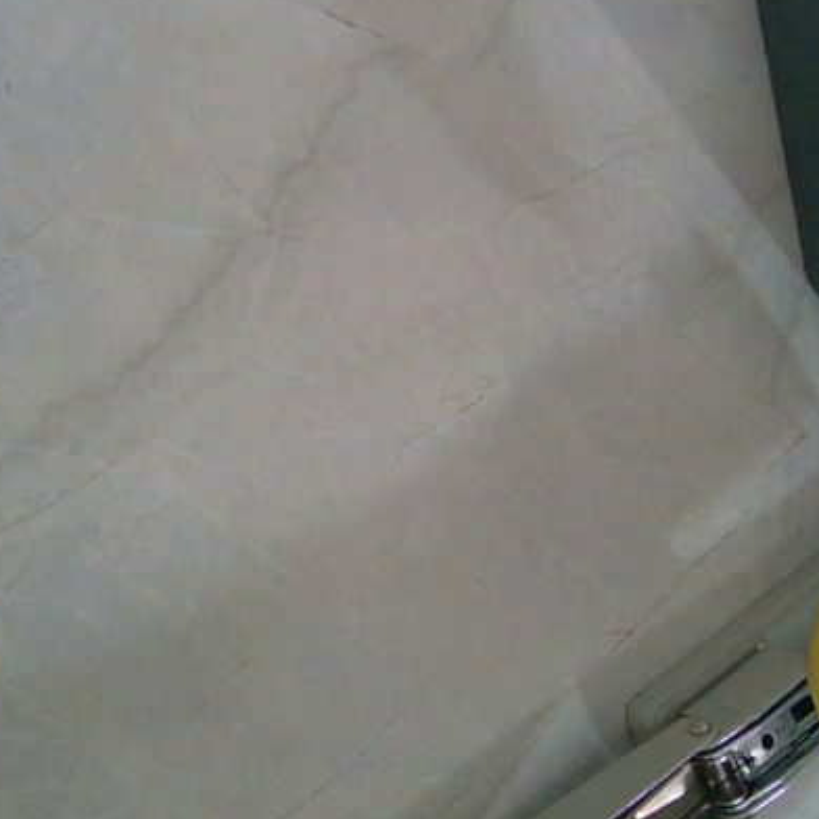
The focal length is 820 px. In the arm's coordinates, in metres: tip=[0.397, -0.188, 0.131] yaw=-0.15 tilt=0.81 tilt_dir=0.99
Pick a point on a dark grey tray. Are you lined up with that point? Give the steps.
Dark grey tray: pixel (801, 92)
Where the gripper would land if lowered vertically: (205, 591)
Error right in the image: about 0.195 m
Error up in the image: about 0.163 m
Image right, in the arm's axes = (cos(yaw), sin(yaw)) = (cos(-0.15), sin(-0.15)) = (0.989, -0.149)
Image up, in the arm's axes = (-sin(yaw), cos(yaw)) = (0.149, 0.989)
Move = error right * image right + error up * image up = 0.195 * (0.989, -0.149) + 0.163 * (0.149, 0.989) = (0.217, 0.132) m
New position = tip + move = (0.397, -0.188) + (0.217, 0.132) = (0.614, -0.056) m
Length of the move = sqrt(0.217^2 + 0.132^2) = 0.254 m
Lined up (within 0.02 m)? 0.254 >= 0.02, so no
